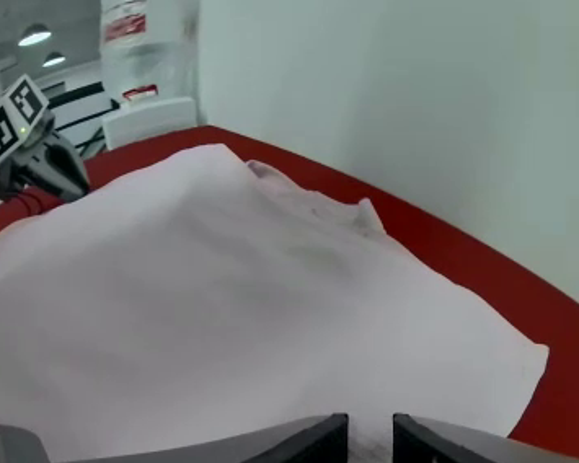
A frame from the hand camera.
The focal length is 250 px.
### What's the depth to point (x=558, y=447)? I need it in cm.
5.1 cm.

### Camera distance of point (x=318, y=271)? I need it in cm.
19.3 cm, roughly.

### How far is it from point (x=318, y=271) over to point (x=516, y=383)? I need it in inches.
They're about 6.6 in apart.

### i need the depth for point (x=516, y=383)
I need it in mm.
That's 92 mm.

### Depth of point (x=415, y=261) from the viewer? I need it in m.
Approximately 0.186 m.

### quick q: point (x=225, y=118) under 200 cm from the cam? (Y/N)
Y

